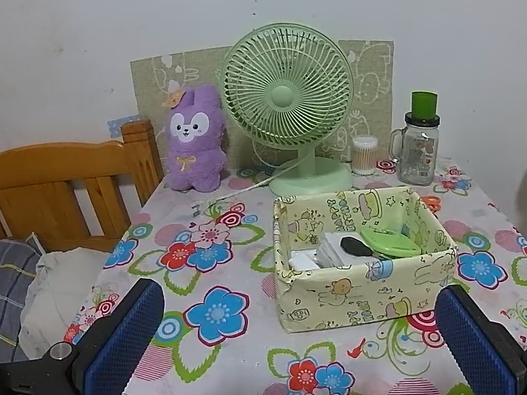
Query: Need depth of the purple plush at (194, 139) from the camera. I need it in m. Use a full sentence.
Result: The z-distance from the camera to the purple plush at (194, 139) is 0.642 m.
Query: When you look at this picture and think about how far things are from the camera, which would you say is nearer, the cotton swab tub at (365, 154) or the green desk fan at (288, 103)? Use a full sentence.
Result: In the depth comparison of the cotton swab tub at (365, 154) and the green desk fan at (288, 103), the closer one is the green desk fan.
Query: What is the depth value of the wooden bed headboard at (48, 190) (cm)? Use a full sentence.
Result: The distance between the lens and the wooden bed headboard at (48, 190) is 74.9 cm.
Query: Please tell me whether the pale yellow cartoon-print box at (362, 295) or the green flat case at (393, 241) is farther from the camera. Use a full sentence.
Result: Seen from the camera, of the pale yellow cartoon-print box at (362, 295) and the green flat case at (393, 241) the further one is the green flat case.
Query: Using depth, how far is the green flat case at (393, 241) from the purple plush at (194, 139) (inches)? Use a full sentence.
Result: The direct distance between the green flat case at (393, 241) and the purple plush at (194, 139) works out to 17.5 in.
